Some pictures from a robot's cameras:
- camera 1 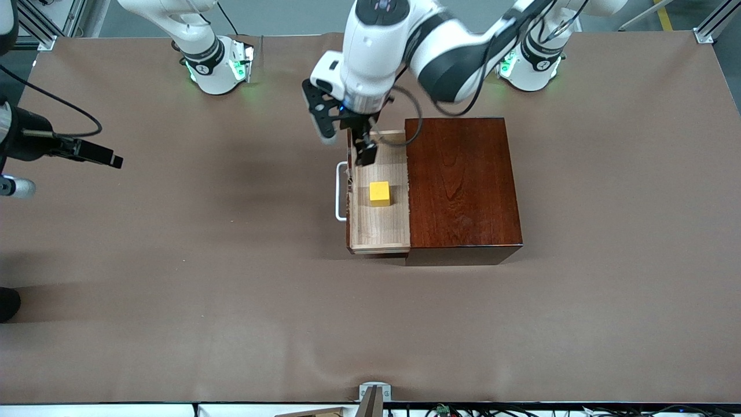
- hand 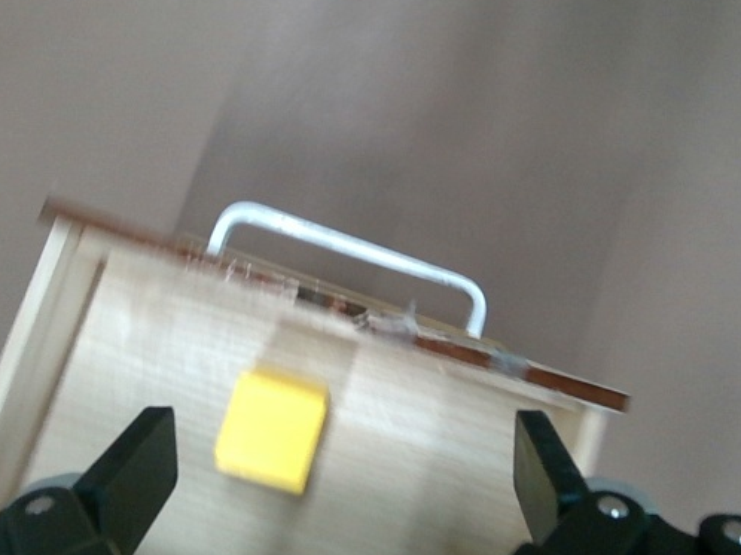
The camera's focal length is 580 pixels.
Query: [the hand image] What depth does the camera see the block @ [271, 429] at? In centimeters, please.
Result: 31.2
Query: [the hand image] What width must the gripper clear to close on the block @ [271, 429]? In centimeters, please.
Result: 5.4
